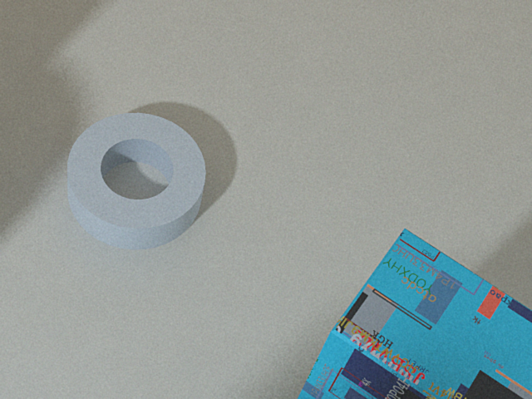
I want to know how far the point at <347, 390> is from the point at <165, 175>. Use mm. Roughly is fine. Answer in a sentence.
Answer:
The straight-line distance between the point at <347, 390> and the point at <165, 175> is 221 millimetres.
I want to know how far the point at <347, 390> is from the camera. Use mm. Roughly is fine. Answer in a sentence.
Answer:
The range from the camera to the point at <347, 390> is 286 millimetres.
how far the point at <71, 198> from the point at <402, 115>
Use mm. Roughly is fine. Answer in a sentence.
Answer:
The estimated distance from the point at <402, 115> to the point at <71, 198> is 173 millimetres.
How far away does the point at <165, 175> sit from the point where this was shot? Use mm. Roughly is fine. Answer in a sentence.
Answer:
The point at <165, 175> lies at roughly 486 millimetres from the camera.
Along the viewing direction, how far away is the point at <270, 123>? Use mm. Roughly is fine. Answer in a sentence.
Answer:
The distance from the camera to the point at <270, 123> is 513 millimetres.
